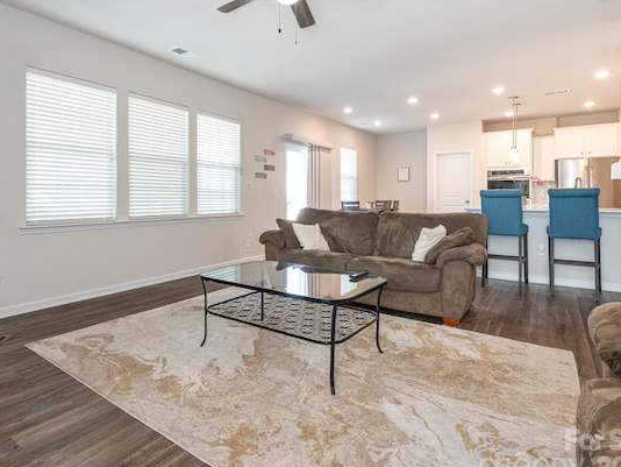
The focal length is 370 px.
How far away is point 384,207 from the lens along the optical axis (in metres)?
7.28

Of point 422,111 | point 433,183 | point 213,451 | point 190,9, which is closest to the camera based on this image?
point 213,451

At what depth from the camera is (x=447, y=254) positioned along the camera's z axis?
315 cm

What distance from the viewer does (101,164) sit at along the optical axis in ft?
13.3

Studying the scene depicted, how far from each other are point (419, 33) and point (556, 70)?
2378 millimetres

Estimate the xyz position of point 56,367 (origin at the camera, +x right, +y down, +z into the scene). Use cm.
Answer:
(-163, 85, 241)

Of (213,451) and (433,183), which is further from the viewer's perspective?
(433,183)

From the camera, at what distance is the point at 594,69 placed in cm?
472

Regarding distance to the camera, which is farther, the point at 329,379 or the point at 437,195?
the point at 437,195

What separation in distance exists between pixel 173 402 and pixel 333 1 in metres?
3.26

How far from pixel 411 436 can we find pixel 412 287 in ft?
5.54

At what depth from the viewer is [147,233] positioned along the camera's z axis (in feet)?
14.8

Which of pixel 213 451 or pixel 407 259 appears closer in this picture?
pixel 213 451

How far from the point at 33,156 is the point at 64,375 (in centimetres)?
231

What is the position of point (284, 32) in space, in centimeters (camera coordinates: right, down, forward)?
(-27, -210, 374)

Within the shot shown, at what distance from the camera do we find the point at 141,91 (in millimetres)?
4360

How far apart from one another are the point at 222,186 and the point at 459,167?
5352mm

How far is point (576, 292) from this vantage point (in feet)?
13.9

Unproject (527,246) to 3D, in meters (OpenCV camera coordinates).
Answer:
(2.83, 0.16, 4.78)

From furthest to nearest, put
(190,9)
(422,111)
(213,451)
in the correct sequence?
(422,111) → (190,9) → (213,451)

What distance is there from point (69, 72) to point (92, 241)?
1.75 metres

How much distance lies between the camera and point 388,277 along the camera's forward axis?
337 cm

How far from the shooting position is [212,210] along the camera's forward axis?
5.39 metres
